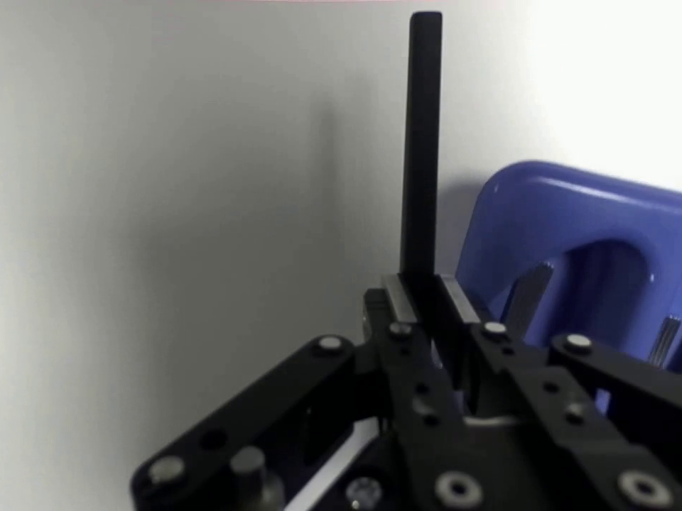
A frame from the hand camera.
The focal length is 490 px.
[INFO] the tray at pixel (590, 192) depth (cm): 18.4
[INFO] dist the table at pixel (56, 177) to point (156, 169) (cm): 5.6
[INFO] Euclidean distance the fork at pixel (421, 148) to the tray at pixel (590, 192) (cm): 7.0
[INFO] the fork at pixel (421, 148) distance to camera (cm): 16.5
